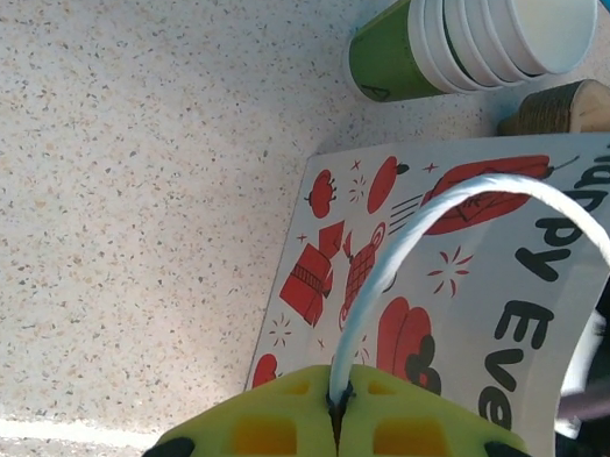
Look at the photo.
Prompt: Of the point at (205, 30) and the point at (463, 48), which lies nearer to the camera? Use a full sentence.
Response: Looking at the point at (205, 30) and the point at (463, 48), what sits nearer the lens is the point at (463, 48).

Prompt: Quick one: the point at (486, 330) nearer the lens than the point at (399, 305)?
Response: Yes.

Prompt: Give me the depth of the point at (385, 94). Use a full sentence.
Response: The camera's distance to the point at (385, 94) comes out to 35.5 centimetres.

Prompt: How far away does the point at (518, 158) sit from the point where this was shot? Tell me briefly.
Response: The depth of the point at (518, 158) is 16.6 centimetres.

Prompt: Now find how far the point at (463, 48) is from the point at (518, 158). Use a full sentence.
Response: The vector from the point at (518, 158) to the point at (463, 48) has a length of 12.7 centimetres.

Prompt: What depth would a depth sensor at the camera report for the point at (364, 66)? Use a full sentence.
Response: Along the camera's viewing axis, the point at (364, 66) is 35.0 centimetres out.

